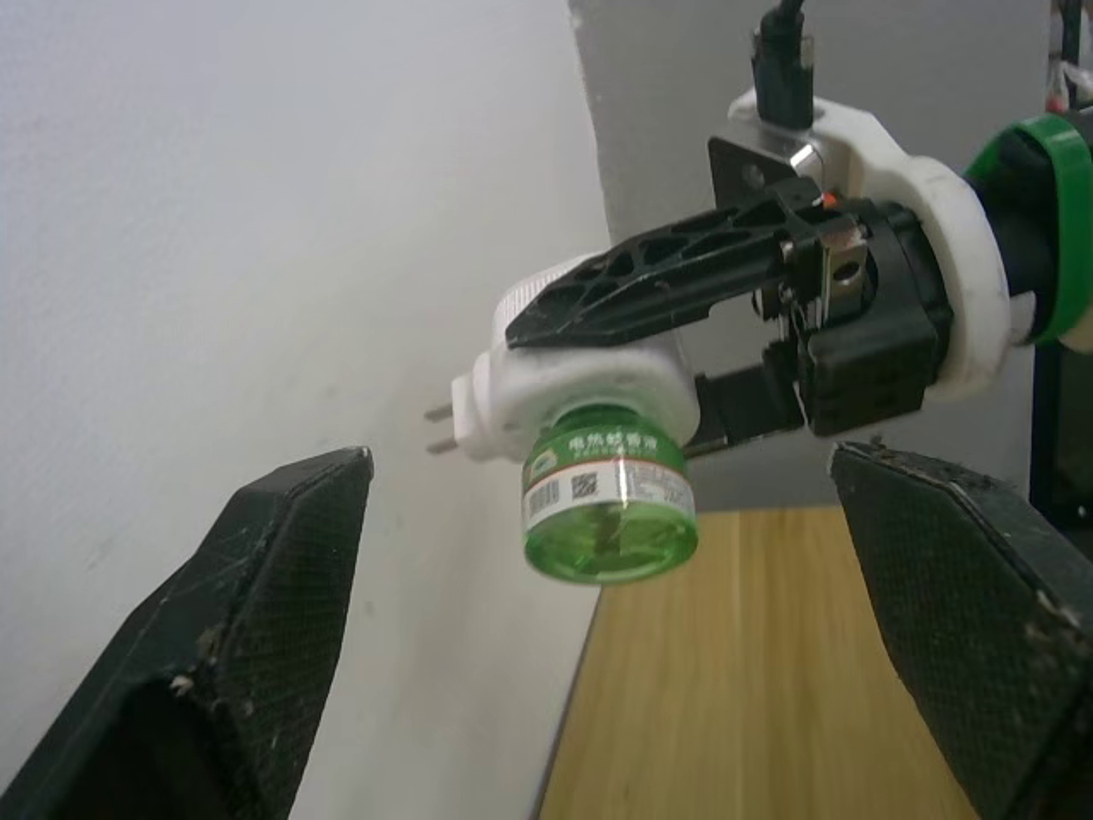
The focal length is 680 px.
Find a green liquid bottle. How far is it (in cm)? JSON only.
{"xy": [608, 499], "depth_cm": 12.8}
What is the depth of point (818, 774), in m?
0.326
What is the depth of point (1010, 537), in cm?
6.8
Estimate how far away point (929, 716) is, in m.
0.079
